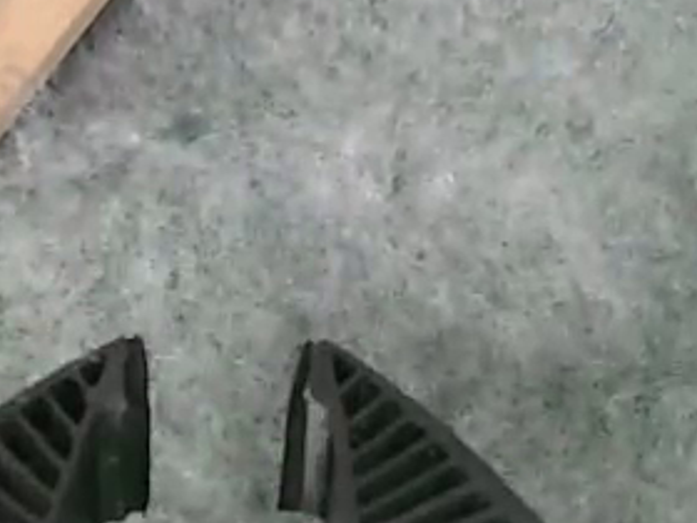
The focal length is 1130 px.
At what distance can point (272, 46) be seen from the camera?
0.559 feet

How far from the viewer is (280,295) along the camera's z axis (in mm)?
167

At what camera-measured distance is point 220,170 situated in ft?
0.548

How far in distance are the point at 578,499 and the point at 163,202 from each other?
0.074 m

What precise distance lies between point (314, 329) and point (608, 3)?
69mm

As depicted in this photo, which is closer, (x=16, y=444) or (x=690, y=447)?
(x=16, y=444)

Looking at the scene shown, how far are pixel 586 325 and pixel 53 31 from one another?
90mm

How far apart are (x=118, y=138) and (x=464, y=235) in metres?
0.054

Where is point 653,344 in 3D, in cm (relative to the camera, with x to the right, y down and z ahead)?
(4.5, 1.2, 17.8)

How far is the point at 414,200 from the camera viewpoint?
17.3 cm

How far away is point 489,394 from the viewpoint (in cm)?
17.2

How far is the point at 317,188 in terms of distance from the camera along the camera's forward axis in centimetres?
17.0

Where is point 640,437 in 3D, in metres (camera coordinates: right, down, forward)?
(0.042, 0.026, 0.176)

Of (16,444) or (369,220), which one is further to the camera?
(369,220)

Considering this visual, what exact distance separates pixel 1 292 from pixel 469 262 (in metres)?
0.069

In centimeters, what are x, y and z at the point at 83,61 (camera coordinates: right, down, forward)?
(-3.9, -3.0, 16.5)

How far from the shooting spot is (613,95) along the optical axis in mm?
181

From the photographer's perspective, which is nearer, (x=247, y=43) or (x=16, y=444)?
(x=16, y=444)

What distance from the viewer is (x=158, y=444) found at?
0.162 meters

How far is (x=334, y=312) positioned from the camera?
0.553 ft
